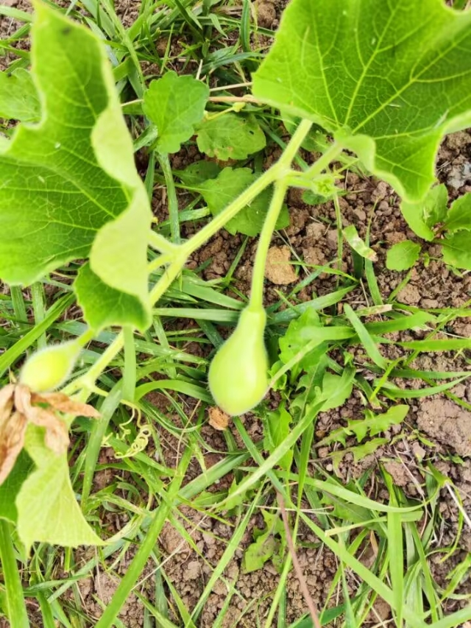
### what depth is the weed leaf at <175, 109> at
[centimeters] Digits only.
58.6

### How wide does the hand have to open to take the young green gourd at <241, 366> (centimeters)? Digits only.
3.2

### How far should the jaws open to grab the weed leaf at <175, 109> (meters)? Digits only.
0.038

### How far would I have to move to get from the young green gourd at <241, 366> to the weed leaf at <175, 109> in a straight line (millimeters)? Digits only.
168

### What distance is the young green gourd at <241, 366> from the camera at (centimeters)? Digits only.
55.0

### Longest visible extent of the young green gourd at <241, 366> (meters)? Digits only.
0.065

